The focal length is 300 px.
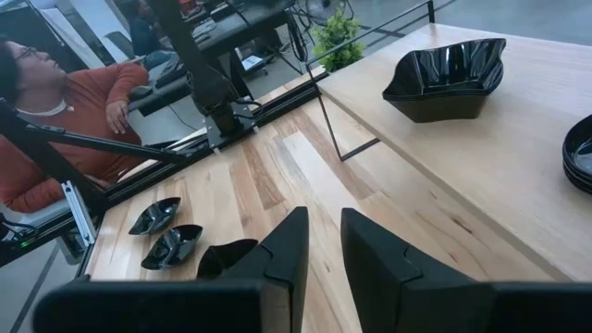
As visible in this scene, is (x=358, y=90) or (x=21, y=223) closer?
(x=358, y=90)

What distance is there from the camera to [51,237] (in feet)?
2.29

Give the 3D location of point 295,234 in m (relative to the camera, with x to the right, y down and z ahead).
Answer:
(0.001, 0.017, 0.082)

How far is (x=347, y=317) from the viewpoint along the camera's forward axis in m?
0.32

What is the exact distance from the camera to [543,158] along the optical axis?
0.20 meters

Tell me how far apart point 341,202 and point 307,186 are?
0.267 feet

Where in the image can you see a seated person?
(55,120)

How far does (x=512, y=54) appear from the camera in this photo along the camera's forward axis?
298 mm

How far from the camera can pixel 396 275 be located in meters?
0.06

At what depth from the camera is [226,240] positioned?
49.7 cm

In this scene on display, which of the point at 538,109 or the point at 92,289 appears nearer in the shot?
the point at 92,289

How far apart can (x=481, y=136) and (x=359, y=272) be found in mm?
210

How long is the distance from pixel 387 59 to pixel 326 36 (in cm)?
31.1

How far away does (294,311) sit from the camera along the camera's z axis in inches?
2.65

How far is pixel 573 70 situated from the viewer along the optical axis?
0.812 ft

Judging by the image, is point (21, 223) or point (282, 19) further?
point (282, 19)

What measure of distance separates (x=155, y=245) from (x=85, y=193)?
0.28 metres

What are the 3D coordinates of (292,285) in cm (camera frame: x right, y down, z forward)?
(0.0, 2.3, 6.1)
